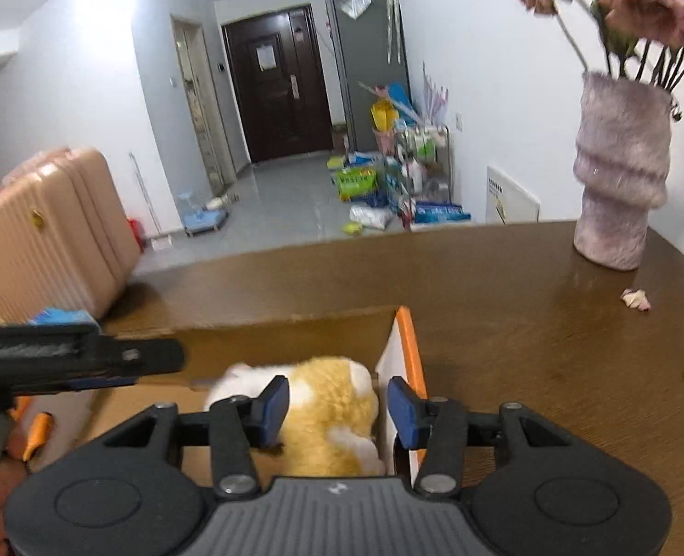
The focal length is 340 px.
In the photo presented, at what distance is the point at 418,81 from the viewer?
6.795 feet

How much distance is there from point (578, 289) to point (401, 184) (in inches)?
71.00

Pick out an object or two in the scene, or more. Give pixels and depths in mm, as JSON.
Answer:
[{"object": "suitcase", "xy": [49, 238], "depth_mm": 309}, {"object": "vase", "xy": [619, 174], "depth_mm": 272}, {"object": "hallway door", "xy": [277, 82], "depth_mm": 3821}, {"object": "plush", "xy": [325, 408], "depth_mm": 181}]

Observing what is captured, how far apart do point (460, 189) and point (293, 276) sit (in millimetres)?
1487

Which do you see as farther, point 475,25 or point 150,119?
point 150,119

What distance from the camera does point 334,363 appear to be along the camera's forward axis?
205 mm

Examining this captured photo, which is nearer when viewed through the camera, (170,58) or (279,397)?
(279,397)

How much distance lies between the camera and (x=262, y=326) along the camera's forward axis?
234 millimetres

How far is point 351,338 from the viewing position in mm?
235

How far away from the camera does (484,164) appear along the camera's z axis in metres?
1.281

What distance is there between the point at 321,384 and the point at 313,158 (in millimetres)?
4266

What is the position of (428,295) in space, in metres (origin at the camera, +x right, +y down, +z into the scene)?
(0.089, 0.018, 0.344)

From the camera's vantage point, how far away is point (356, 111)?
256.2 cm

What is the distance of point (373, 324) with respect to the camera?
230 millimetres

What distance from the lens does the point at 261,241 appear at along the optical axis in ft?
7.621

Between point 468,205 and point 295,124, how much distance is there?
3.280 m

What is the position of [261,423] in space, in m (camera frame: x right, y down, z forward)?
(-0.024, 0.042, 0.091)

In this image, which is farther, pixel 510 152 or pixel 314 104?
pixel 314 104
